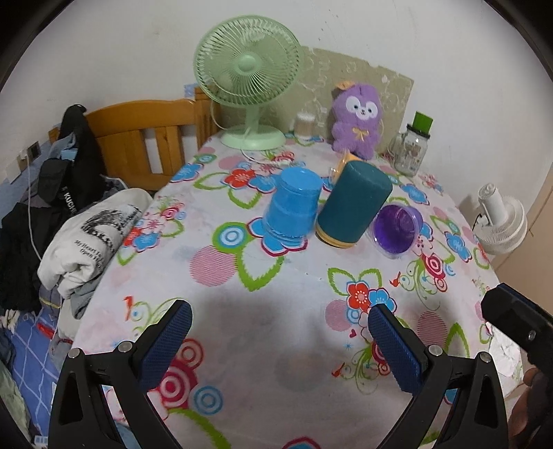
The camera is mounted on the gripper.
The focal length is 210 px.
Which is the more distant of the point at (335,324) and the point at (326,134)? Answer: point at (326,134)
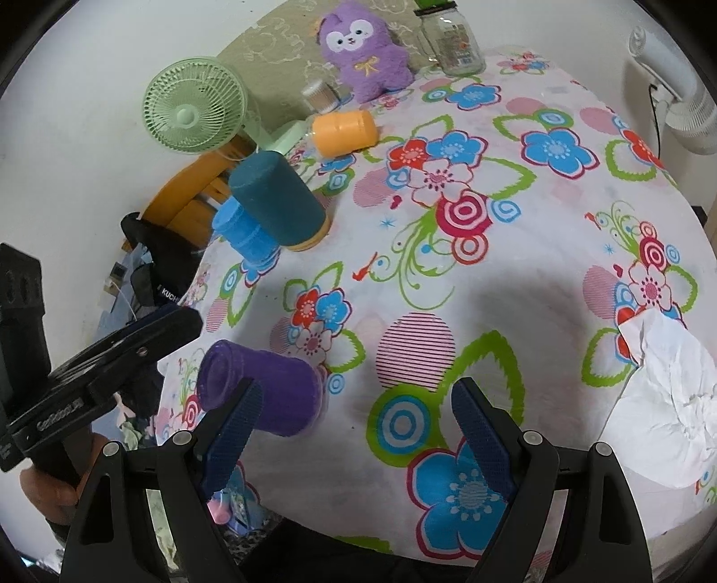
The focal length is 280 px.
Which is the more distant of the point at (324,348) and the orange cup at (344,132)? Answer: orange cup at (344,132)
